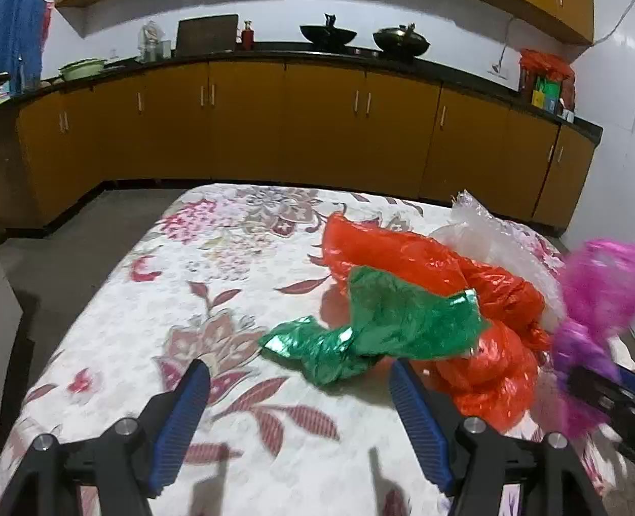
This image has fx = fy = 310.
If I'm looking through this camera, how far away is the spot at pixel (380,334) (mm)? Roughly 152 mm from the viewpoint.
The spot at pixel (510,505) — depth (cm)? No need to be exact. Estimated at 11 cm.
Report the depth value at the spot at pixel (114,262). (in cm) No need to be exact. About 105 cm.
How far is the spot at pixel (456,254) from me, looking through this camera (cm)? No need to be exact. About 22 cm from the camera.
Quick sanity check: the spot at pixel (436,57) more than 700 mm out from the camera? Yes.
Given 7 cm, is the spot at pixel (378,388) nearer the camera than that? No.
